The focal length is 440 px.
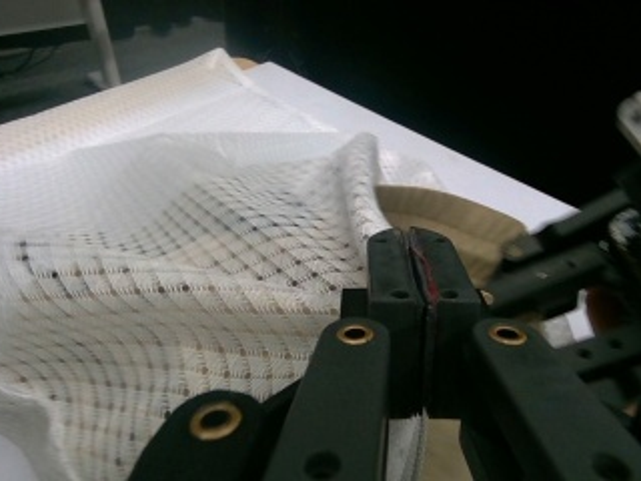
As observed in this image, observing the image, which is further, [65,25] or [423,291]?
[65,25]

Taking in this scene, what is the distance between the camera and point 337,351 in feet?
0.23

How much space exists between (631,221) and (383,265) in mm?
114

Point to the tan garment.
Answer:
(449,213)

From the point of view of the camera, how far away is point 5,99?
1.55 meters

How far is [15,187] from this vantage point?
1.100 feet

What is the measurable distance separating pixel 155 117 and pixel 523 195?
341mm

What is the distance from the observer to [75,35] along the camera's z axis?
1.67 metres

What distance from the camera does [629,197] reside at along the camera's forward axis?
141 mm

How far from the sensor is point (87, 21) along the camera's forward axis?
1519 millimetres

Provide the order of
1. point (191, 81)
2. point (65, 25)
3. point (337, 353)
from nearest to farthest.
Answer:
1. point (337, 353)
2. point (191, 81)
3. point (65, 25)

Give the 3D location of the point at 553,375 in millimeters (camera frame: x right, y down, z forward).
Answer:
(34, 20, 60)

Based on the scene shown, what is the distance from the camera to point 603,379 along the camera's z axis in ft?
0.39

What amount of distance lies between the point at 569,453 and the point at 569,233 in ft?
0.44

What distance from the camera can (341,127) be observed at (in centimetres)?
42.8

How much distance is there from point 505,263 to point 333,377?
124 millimetres

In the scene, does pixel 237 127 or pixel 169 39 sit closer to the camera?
pixel 237 127

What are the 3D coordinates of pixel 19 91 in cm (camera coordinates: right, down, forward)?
(-103.4, -51.6, 159.9)
